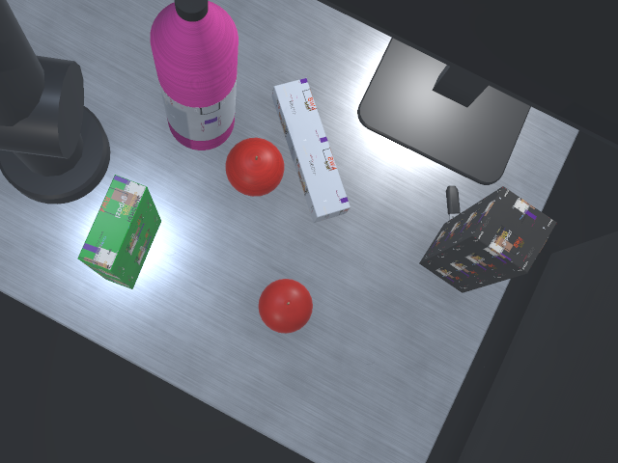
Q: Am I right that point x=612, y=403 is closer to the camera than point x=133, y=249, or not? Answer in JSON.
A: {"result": false}
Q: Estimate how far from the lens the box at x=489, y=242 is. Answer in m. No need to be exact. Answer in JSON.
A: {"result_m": 0.72}
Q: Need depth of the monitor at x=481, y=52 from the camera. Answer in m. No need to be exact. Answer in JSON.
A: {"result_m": 0.80}
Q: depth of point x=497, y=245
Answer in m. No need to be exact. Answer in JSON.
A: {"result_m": 0.72}
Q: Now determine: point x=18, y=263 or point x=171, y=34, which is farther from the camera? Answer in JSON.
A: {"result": "point x=18, y=263"}
